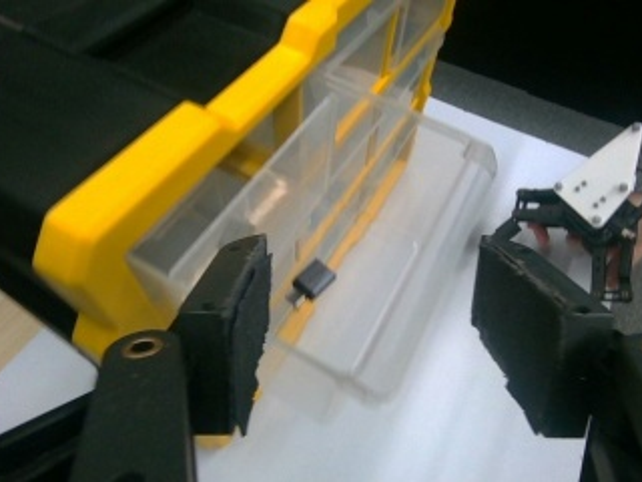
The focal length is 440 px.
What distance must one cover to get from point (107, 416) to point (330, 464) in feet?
1.211

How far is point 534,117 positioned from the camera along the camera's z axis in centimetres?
147.2

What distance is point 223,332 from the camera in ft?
0.232

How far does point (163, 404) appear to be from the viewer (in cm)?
5.5

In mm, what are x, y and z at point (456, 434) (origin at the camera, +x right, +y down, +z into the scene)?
(125, 178, 395)

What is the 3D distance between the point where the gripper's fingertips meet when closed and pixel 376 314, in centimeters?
35.6

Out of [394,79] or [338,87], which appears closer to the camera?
[338,87]

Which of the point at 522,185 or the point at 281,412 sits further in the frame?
the point at 522,185

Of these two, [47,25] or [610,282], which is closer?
[47,25]

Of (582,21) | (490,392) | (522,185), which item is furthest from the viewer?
(582,21)

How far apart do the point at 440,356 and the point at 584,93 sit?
1.401 m

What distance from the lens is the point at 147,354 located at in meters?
0.065

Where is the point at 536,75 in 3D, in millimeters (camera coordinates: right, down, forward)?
(743, -570, 1467)

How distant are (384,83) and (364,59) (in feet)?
0.236

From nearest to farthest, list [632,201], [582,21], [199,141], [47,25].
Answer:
[199,141] < [47,25] < [632,201] < [582,21]

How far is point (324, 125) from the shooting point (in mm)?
199

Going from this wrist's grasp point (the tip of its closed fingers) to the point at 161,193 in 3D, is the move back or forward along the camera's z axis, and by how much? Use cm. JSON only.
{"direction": "forward", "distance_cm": 2.4}

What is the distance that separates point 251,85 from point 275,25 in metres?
0.039

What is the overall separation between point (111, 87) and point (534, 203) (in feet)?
1.418

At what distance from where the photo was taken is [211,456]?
377 mm

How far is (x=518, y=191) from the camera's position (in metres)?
0.455

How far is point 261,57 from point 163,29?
0.150 ft

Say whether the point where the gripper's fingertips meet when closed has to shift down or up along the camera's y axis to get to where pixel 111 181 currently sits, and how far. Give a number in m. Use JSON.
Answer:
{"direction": "up", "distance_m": 0.025}

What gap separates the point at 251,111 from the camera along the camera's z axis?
0.164 metres

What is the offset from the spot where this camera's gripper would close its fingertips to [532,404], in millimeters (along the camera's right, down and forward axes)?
(25, 22, -36)

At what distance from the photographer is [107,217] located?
12.4 cm

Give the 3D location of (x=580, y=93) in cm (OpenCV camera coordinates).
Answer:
(88.2, -50.0, 143.9)
